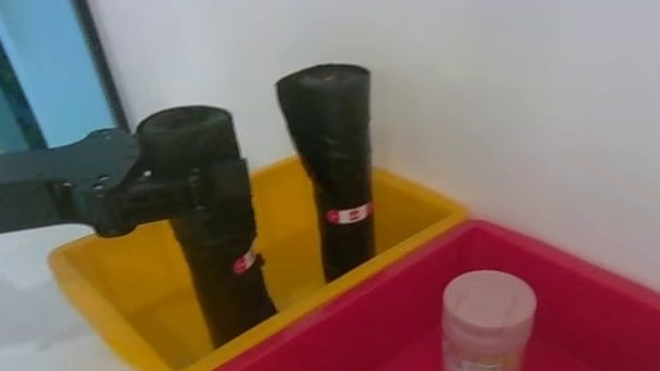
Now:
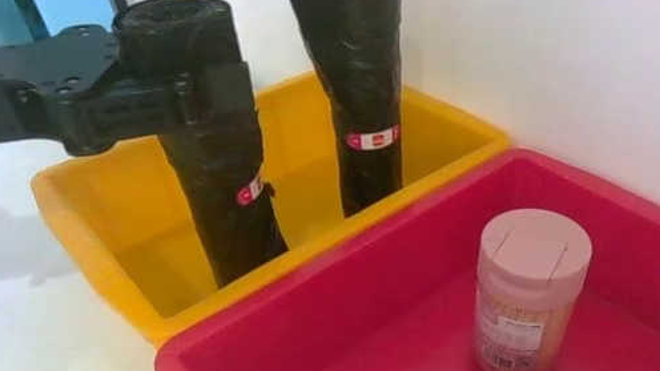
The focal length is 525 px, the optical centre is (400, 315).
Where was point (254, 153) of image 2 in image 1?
[249, 230]
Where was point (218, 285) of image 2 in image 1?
[216, 343]
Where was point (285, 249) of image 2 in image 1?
[275, 310]
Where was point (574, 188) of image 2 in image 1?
[521, 251]
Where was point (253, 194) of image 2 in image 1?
[247, 264]
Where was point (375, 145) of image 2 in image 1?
[351, 219]
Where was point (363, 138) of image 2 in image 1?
[341, 214]
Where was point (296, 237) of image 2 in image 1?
[283, 300]
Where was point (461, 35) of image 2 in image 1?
[421, 127]
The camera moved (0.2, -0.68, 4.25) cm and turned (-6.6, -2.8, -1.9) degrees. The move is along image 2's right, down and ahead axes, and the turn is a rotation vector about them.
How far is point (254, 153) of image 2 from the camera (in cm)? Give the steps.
In image 1: (249, 230)
Lens distortion: small
Corrected for the turn = (249, 230) rotated by (6.6, 2.8, 1.9) degrees = (277, 163)
Disparity in x = 277 - 254 = 23 px
Pixels from centre = 277 - 400 = -123 px
Depth = (focal length · move right - pixels from centre · move ahead) / disparity = (525 · 0.2 - (-123) · 4.25) / 23 = (105 - (-522.75)) / 23 = 627.75 / 23 = 27.3 cm
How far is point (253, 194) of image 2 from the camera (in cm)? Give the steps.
In image 1: (247, 264)
Lens distortion: small
Corrected for the turn = (247, 264) rotated by (6.6, 2.8, 1.9) degrees = (275, 198)
Disparity in x = 275 - 253 = 22 px
Pixels from centre = 275 - 400 = -125 px
Depth = (focal length · move right - pixels from centre · move ahead) / disparity = (525 · 0.2 - (-125) · 4.25) / 22 = (105 - (-531.25)) / 22 = 636.25 / 22 = 28.9 cm
